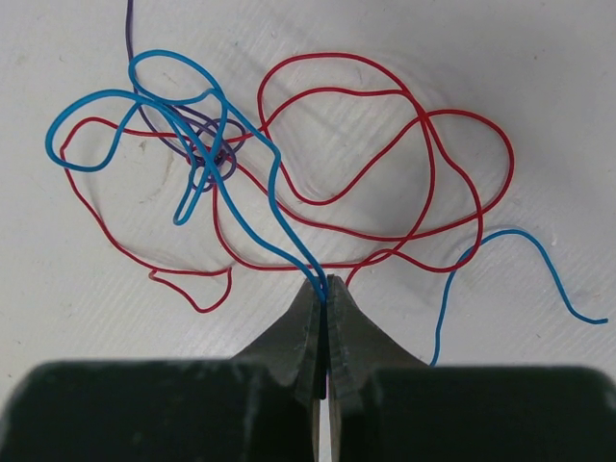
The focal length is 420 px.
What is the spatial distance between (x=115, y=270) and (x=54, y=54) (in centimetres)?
11.7

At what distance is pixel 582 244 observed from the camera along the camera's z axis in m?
0.176

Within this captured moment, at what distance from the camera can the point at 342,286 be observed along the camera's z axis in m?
0.130

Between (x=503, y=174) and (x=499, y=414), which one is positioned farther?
(x=503, y=174)

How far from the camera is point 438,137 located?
18.0cm

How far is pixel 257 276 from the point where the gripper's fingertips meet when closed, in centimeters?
7.7

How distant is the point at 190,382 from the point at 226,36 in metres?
0.191

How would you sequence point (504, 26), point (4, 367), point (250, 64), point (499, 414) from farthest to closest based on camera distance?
point (4, 367)
point (250, 64)
point (504, 26)
point (499, 414)

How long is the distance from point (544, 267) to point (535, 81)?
3.19 inches

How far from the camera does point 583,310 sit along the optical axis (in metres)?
0.183

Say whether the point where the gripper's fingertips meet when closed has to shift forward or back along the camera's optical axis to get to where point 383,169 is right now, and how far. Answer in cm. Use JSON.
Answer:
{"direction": "forward", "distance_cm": 4.1}

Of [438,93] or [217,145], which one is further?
[217,145]

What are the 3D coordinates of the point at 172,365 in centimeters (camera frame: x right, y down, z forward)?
(-1.1, 1.1, 3.4)

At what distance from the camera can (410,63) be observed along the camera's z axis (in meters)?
0.176

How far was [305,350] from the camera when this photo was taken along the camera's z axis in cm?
8.1

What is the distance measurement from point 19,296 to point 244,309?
0.487 ft

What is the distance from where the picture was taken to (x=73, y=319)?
25.7cm

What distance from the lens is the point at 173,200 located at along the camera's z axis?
0.722 ft

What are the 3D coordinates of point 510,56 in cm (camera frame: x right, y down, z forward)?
(8.3, -7.2, 16.6)

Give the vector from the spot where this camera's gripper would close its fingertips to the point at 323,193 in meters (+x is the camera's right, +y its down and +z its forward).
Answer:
(0.002, -0.037, 0.051)

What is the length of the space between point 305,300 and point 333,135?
0.327ft

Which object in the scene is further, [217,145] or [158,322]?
[158,322]

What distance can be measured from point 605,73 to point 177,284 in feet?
0.735

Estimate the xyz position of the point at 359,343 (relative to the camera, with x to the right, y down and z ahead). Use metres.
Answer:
(0.011, 0.023, 0.085)

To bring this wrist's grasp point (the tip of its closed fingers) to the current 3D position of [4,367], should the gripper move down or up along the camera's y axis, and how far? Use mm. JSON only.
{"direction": "down", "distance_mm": 71}

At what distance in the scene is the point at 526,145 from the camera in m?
0.172

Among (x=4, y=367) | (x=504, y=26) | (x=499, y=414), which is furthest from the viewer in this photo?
(x=4, y=367)
